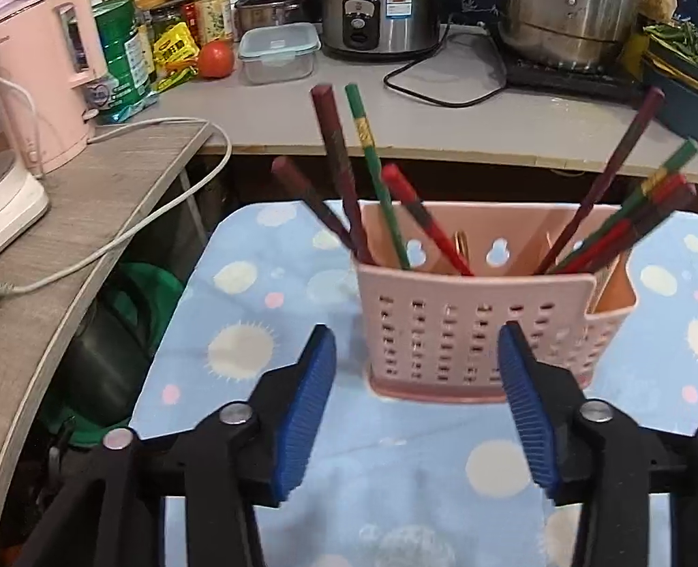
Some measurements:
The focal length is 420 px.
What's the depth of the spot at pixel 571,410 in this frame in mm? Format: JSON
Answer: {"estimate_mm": 76}
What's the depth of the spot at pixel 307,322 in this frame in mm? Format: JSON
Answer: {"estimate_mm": 383}
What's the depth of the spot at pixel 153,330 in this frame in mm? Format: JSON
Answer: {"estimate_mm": 633}
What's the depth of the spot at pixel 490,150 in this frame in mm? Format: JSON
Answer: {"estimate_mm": 492}
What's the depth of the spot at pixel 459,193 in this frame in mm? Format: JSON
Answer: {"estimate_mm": 574}
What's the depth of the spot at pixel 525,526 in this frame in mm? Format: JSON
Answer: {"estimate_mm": 239}
